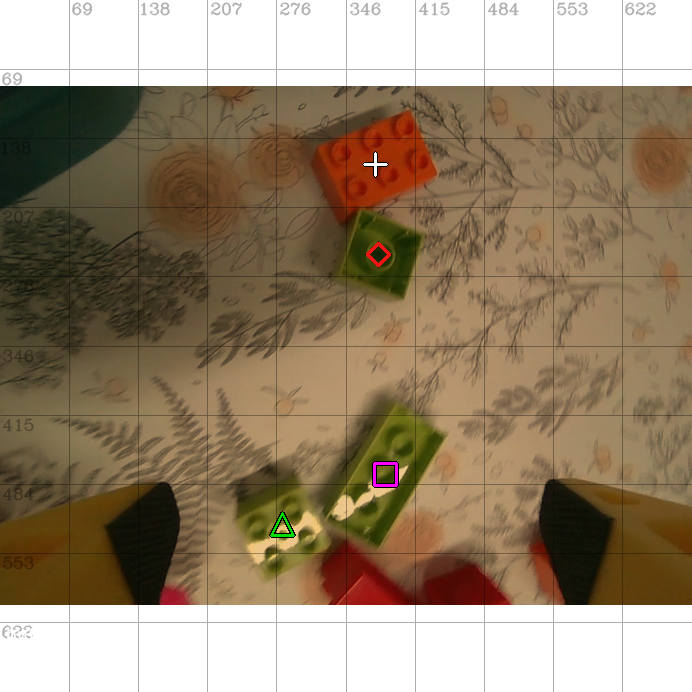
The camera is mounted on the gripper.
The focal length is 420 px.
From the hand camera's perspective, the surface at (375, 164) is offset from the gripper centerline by 0.06 m up.
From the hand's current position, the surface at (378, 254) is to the right.
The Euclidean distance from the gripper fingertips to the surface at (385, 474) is 0.11 m.
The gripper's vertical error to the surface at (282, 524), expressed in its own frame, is 0.08 m down.
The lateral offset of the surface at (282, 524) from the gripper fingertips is 0.03 m left.
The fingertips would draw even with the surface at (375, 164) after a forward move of 0.13 m.
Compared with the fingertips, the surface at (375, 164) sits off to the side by 0.01 m right.
